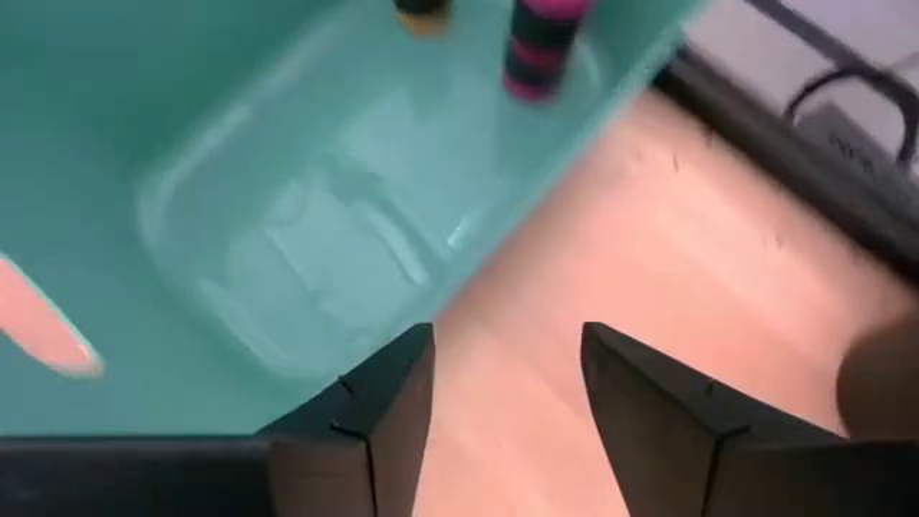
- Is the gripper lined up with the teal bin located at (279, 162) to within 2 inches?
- No.
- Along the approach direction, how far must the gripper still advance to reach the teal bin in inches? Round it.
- 6 inches.
